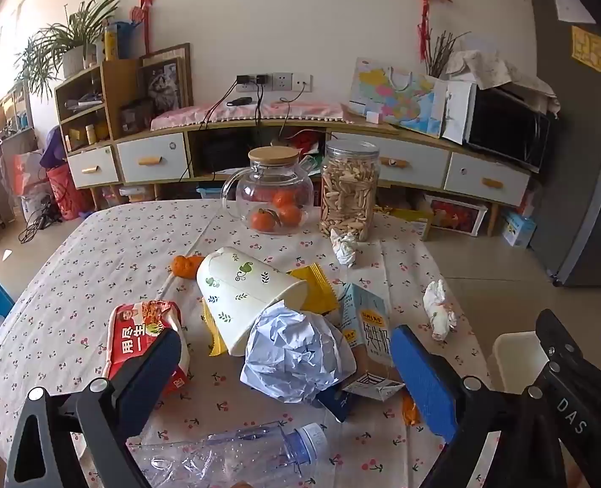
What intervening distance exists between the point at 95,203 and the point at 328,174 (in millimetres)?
1396

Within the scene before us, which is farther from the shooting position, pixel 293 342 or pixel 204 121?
pixel 204 121

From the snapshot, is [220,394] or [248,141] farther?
[248,141]

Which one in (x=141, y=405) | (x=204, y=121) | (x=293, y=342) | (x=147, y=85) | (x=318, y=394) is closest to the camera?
(x=141, y=405)

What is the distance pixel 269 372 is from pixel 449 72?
4.064 ft

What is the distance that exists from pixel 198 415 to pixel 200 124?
3.187 ft

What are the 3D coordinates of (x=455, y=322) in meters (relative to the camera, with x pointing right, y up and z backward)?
(0.185, -0.089, -0.260)

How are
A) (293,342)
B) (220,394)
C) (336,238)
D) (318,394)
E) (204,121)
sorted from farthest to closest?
(204,121) → (336,238) → (220,394) → (318,394) → (293,342)

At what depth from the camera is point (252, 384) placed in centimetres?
17.0

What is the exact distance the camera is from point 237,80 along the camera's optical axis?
949 mm

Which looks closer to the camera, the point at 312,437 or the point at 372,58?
the point at 312,437

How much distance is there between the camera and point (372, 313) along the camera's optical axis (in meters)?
0.25

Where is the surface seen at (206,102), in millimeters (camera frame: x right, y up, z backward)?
(-443, 689, -1066)

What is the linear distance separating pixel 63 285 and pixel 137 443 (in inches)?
12.61

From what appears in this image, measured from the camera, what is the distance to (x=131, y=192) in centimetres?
105.6

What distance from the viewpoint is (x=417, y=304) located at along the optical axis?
0.32 metres

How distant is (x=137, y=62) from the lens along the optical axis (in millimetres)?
880

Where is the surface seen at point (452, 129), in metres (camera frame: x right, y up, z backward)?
(0.619, 0.469, -0.852)

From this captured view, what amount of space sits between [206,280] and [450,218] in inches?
45.09

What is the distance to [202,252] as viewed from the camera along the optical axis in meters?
0.39

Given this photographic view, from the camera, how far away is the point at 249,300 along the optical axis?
190 mm

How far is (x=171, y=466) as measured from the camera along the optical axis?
0.14 m

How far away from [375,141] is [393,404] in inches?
34.11
